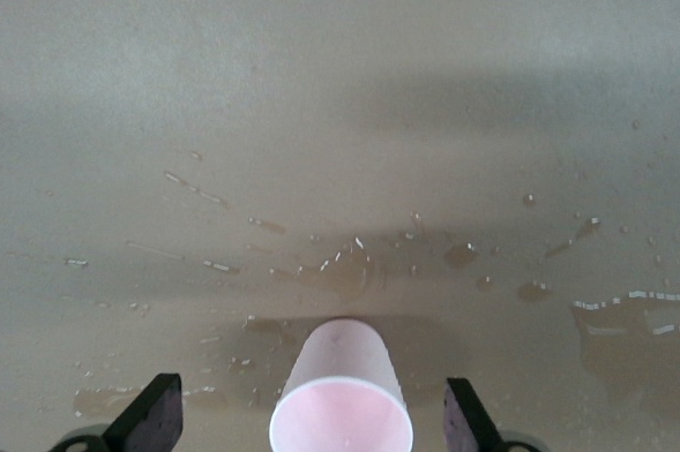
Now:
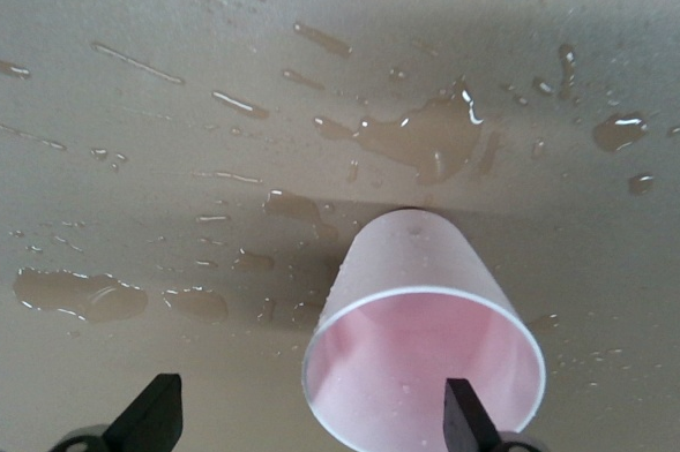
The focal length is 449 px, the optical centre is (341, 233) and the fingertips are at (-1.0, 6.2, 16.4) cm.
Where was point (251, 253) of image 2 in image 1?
[238, 359]
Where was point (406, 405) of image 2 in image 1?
out of view
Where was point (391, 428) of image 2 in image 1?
out of view
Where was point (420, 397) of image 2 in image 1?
[355, 448]
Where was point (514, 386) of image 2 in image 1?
[393, 448]
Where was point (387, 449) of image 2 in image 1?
out of view
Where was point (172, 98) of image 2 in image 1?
[177, 268]
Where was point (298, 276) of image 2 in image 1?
[273, 371]
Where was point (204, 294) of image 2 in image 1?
[209, 392]
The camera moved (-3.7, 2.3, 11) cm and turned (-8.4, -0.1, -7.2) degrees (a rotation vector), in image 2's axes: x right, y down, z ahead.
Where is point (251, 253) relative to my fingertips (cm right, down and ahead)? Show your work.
Match in image 1: (238, 359)
Lens distortion: small
Without the rotation = (238, 359) rotated by (8.4, 0.1, 7.2) degrees = (231, 277)
Parallax in y = 277 − 253 = 24 px
Pixels from centre = 277 − 233 = 44 px
Depth = (focal length × move down − pixels from centre × move ahead) ÷ parallax = (449 × 2.3 − 44 × 11) ÷ 24 = (1032.7 − 484) ÷ 24 = 548.7 ÷ 24 = 22.9 cm
Right of the camera = (x − centre x) × depth ÷ focal length = (251 − 341) × 22.9 ÷ 449 = -4.6 cm
Down from the camera = (y − centre y) × depth ÷ focal length = (253 − 233) × 22.9 ÷ 449 = 1.0 cm
From the fingertips = (right, down, depth) − fingertips = (-4.6, 1.0, 22.9) − (-1.0, 6.2, 16.4) = (-3.6, -5.2, 6.5) cm
Is that point where the fingertips would close? no
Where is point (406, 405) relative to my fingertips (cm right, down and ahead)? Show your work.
Match in image 1: out of view, so can't triangulate
Depth by eye ≈ 17.8 cm
Right of the camera = (x − centre x) × depth ÷ focal length = (406 − 341) × 17.8 ÷ 449 = 2.6 cm
Down from the camera = (y − centre y) × depth ÷ focal length = (405 − 233) × 17.8 ÷ 449 = 6.8 cm
From the fingertips = (right, down, depth) − fingertips = (2.6, 6.8, 17.8) − (-1.0, 6.2, 16.4) = (3.6, 0.6, 1.4) cm
Is that point where the fingertips would close? maybe
